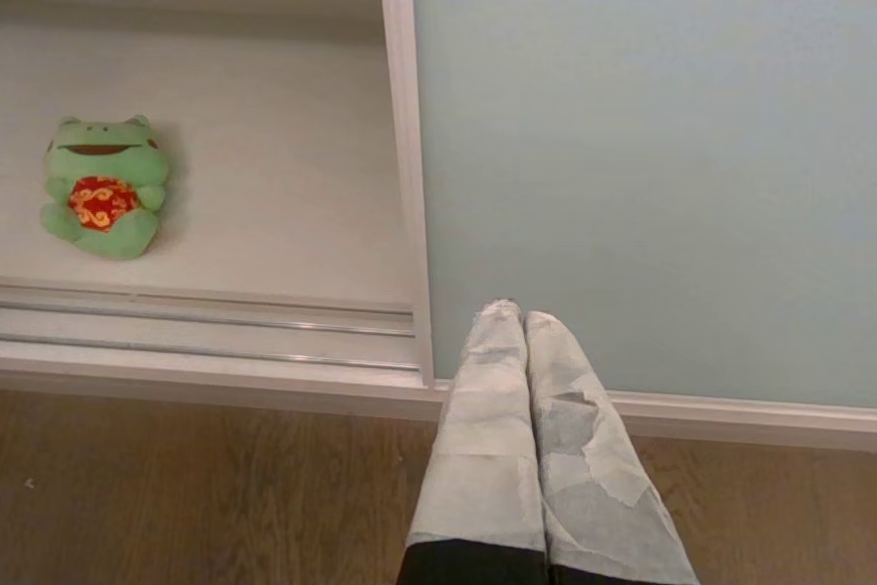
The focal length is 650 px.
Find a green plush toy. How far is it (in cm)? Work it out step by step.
Position in the image: (105, 159)
Edges: (99, 254), (110, 122)
Span in the image = √((110 − 99)² + (254 − 122)²) = 132 px
Physical span ≈ 15.3 cm
Distance = focal length × physical span ÷ span in the image = 650 × 15.3 ÷ 132 = 75.3 cm
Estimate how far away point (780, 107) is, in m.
0.348
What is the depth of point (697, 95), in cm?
34.3
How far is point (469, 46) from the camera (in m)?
0.323
